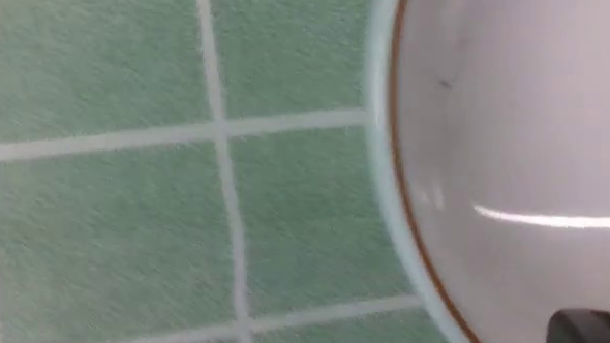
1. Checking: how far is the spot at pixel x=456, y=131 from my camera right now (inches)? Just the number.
7.8
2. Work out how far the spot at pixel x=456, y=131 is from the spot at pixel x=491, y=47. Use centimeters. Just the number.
1.9
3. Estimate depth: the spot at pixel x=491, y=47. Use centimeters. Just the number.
19.8
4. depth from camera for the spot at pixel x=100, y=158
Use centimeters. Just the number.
18.1
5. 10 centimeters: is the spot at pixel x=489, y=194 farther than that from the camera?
Yes
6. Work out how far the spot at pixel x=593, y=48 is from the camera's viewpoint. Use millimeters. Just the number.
204
